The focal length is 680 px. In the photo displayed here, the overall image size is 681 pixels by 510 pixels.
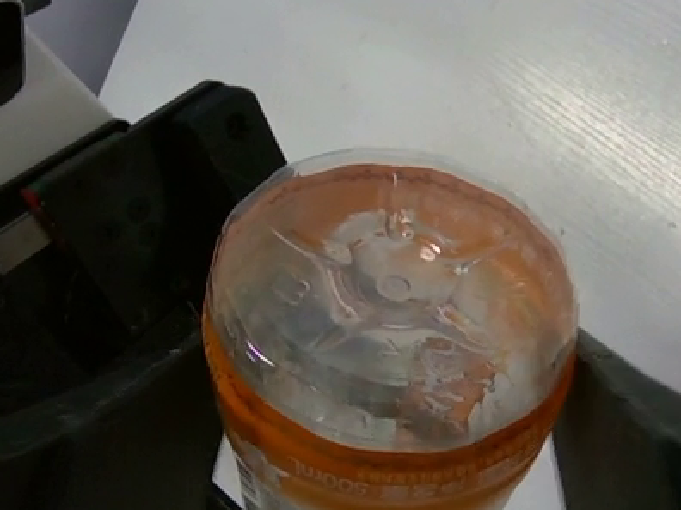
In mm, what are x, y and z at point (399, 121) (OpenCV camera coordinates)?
(43, -95, 476)

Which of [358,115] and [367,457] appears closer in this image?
[367,457]

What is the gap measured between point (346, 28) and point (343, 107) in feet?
0.200

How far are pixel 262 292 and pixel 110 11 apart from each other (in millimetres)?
690

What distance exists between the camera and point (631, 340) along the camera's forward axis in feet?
1.200

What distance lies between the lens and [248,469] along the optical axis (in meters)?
0.135

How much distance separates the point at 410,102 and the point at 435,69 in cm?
2.9

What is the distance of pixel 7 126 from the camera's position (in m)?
0.171

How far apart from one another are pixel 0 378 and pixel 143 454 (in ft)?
0.225

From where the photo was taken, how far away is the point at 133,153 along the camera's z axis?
0.597ft

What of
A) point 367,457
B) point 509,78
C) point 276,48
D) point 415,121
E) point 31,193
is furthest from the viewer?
point 276,48

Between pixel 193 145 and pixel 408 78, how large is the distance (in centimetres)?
31.5

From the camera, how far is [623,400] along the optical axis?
0.298 feet

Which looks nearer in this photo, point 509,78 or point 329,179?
point 329,179

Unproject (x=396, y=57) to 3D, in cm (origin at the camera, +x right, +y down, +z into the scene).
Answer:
(4.0, -14.2, 48.0)

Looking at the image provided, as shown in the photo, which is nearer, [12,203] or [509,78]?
[12,203]

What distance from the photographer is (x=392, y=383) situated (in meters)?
0.113

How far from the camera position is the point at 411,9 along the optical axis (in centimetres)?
47.3

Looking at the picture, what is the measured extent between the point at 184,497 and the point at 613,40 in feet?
1.179

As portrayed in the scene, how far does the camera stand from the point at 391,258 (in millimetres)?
122

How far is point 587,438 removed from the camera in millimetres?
105

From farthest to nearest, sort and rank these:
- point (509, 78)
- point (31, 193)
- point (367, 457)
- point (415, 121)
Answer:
point (415, 121), point (509, 78), point (31, 193), point (367, 457)

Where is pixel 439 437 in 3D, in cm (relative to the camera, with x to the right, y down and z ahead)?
(1.6, 3.0, 11.0)
